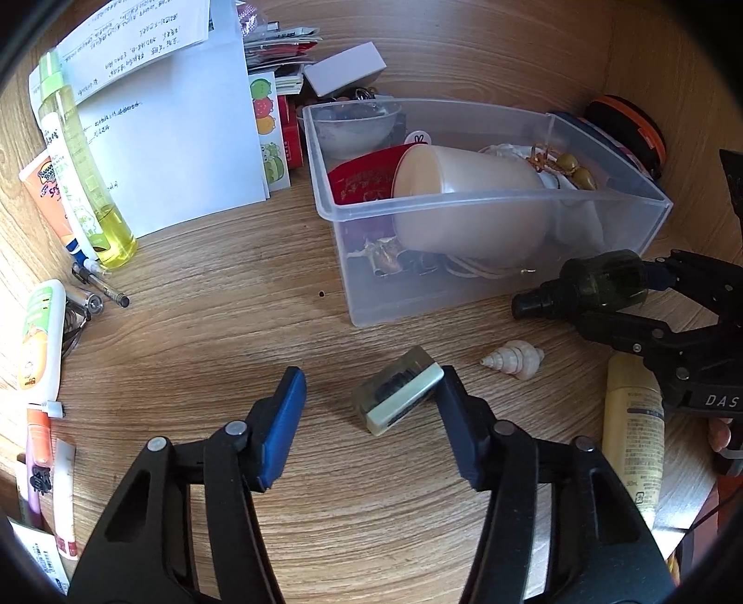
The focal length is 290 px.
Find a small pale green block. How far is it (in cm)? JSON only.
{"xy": [399, 390], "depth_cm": 9.8}
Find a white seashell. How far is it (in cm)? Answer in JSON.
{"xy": [513, 359], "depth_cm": 11.6}
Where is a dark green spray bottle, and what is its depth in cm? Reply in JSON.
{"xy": [590, 283], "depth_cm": 11.7}
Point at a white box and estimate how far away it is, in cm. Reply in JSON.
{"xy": [346, 69], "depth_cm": 19.5}
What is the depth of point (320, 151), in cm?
11.2
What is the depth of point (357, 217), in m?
0.084
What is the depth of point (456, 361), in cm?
13.1
